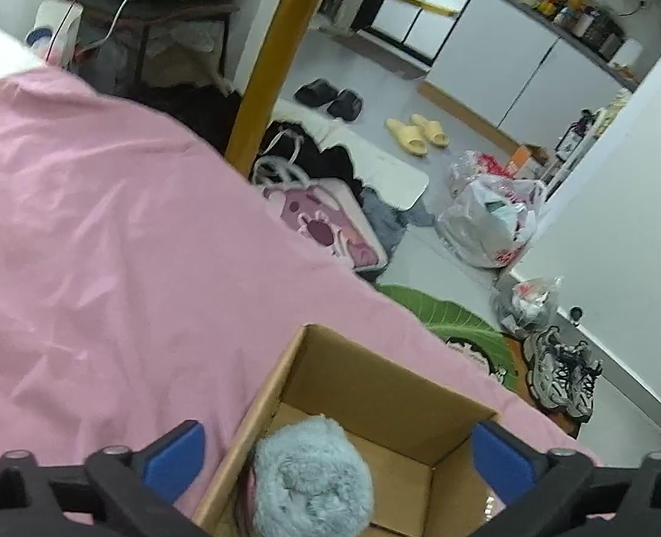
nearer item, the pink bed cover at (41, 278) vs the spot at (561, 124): the pink bed cover at (41, 278)
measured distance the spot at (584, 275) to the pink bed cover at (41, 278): 4.6 feet
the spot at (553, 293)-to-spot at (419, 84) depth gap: 4.3 feet
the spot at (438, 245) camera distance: 4.6 feet
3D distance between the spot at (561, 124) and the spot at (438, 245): 4.2 feet
